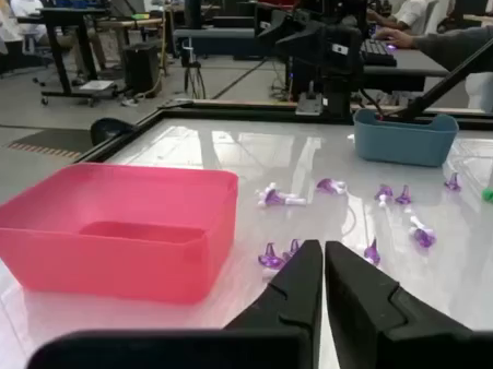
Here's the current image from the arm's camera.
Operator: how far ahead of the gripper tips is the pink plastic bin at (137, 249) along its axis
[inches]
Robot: 5.0 inches more.
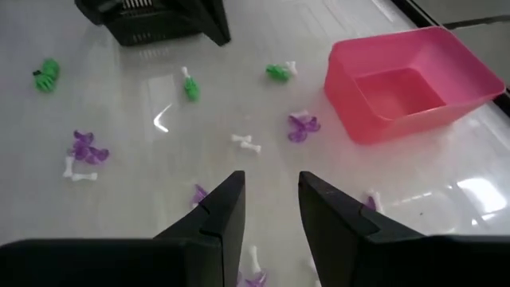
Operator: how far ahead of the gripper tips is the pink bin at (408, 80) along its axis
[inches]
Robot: 12.0 inches more.
